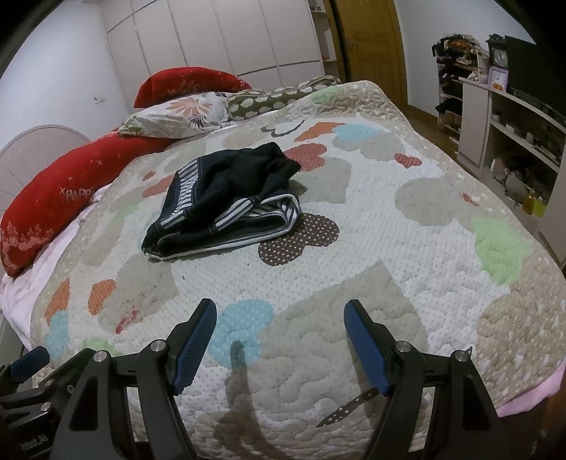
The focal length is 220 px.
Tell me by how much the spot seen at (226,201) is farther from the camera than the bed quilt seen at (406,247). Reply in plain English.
The spot seen at (226,201) is more remote from the camera than the bed quilt seen at (406,247) by 0.040 m.
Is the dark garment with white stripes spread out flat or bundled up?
Bundled up
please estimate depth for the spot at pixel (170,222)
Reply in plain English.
The estimated depth of the spot at pixel (170,222) from the camera is 0.199 m.
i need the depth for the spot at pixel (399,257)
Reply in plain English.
Judging by eye, the spot at pixel (399,257) is 0.158 m from the camera.
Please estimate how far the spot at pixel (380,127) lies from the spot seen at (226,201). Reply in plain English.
The vector from the spot at pixel (380,127) to the spot seen at (226,201) has a length of 0.346 m.
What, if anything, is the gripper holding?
The gripper is not holding anything.
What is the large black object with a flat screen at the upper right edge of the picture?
A television or monitor
